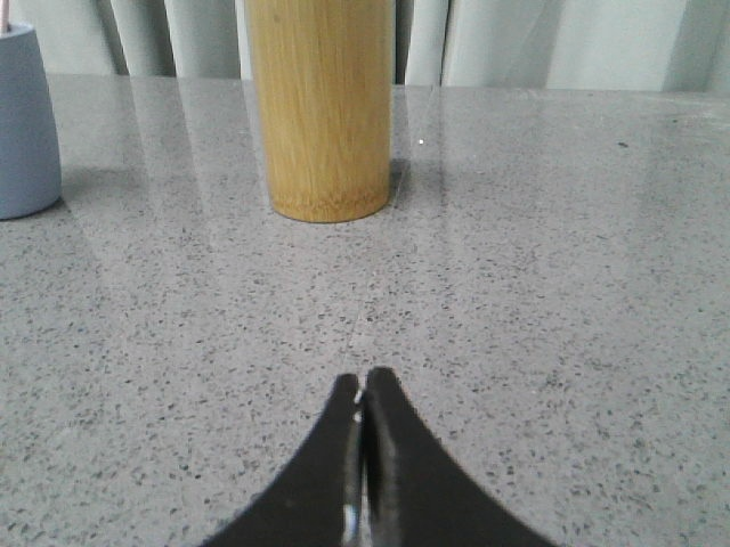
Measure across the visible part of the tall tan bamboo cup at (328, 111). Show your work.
True size ≈ 7.7 cm
Endpoints: (259, 111), (389, 111)
Size in the image = 389 − 259 = 130 px
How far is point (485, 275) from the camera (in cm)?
28.6
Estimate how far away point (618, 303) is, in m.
0.262
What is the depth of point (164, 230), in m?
0.333
